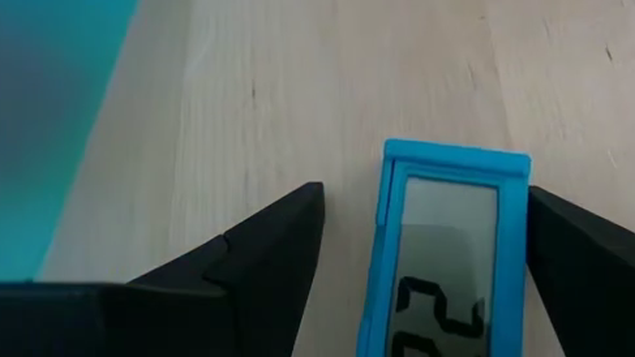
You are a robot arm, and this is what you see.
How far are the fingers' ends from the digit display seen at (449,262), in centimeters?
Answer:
Looks like 2.3 centimeters.
